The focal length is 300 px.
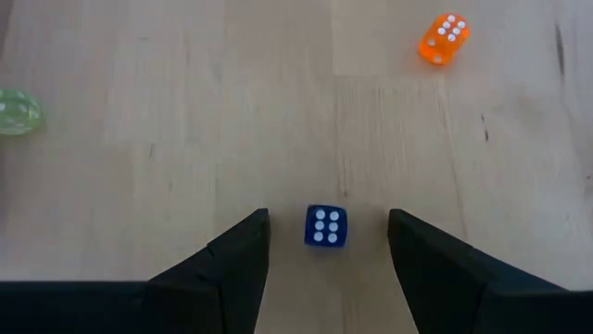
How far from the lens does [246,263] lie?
75 mm

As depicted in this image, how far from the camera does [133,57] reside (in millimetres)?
128

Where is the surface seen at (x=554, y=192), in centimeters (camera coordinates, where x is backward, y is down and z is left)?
(-11.9, 0.9, -10.3)

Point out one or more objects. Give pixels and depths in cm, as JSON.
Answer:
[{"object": "small orange die", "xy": [443, 39], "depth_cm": 12.0}, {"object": "small blue die", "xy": [325, 225], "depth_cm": 10.9}]

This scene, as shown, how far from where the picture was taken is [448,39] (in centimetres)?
11.9

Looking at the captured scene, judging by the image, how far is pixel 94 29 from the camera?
131mm

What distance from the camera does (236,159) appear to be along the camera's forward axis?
12.0 centimetres

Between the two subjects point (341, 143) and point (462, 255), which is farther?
point (341, 143)

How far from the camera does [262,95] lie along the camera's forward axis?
0.13 meters

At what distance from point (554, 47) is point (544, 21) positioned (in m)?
0.01

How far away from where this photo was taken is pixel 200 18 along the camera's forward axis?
133mm

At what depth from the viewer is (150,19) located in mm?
133

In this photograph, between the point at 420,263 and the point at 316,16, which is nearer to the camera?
the point at 420,263

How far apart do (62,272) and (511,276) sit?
0.14 meters

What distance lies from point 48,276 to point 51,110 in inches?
2.58

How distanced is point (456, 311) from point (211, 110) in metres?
0.11

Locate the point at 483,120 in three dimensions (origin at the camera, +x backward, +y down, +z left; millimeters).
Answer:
(-125, -21, -77)
